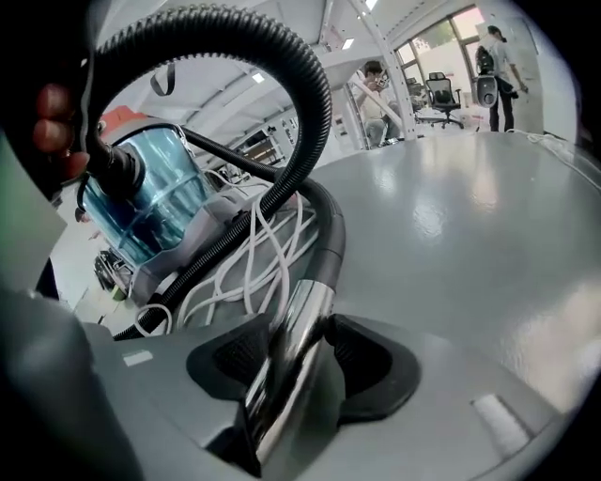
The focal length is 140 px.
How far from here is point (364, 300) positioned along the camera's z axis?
0.112m

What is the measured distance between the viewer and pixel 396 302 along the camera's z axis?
0.324 ft

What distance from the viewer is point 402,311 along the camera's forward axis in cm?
9.2

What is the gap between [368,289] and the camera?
0.383ft

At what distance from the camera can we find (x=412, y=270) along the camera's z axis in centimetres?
11.0
